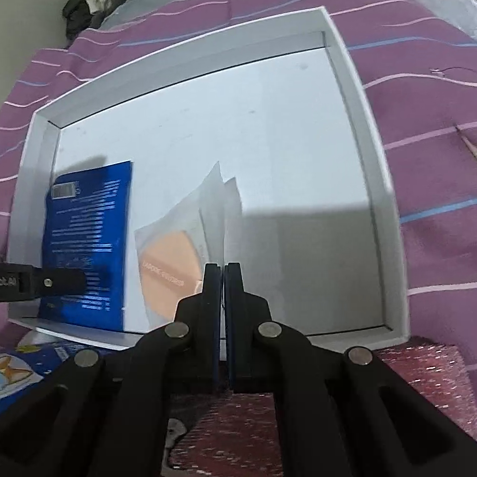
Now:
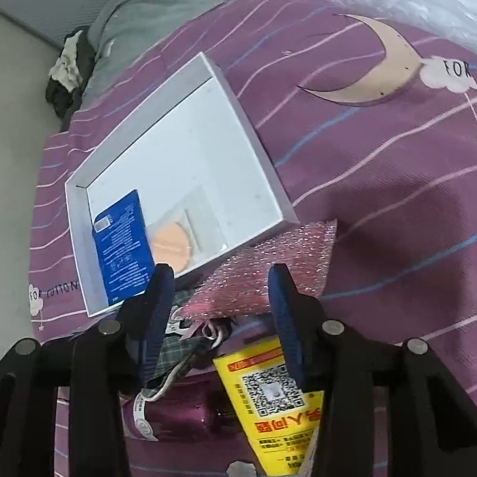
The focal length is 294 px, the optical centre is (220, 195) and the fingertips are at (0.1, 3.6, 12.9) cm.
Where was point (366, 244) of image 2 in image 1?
out of view
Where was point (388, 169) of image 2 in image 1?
out of view
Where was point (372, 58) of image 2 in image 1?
out of view
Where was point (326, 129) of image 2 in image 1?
[475, 206]
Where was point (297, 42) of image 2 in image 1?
[448, 68]
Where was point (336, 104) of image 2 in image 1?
out of view
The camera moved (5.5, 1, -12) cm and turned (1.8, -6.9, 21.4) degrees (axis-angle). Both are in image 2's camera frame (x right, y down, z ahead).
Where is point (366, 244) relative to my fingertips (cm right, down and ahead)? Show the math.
Same point in image 1: out of view, so can't triangulate
Depth by eye ≈ 16.9 cm
Right of the camera ≈ 9.3 cm
Down from the camera ≈ 3.1 cm
From the fingertips = (right, down, depth) - fingertips = (9.3, 3.1, 16.9) - (0.1, 3.6, 12.9) = (9.2, -0.5, 4.0) cm
If I closed now, would that point be between the fingertips? no
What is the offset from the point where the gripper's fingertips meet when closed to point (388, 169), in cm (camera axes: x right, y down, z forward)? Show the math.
Same point in image 1: out of view, so can't triangulate
Depth by eye ≈ 17.3 cm
Right of the camera ≈ 11.3 cm
Down from the camera ≈ -1.8 cm
From the fingertips = (right, down, depth) - fingertips = (11.3, -1.8, 17.3) - (0.1, 3.6, 12.9) = (11.2, -5.4, 4.4) cm
If I closed now, would that point be between the fingertips? no
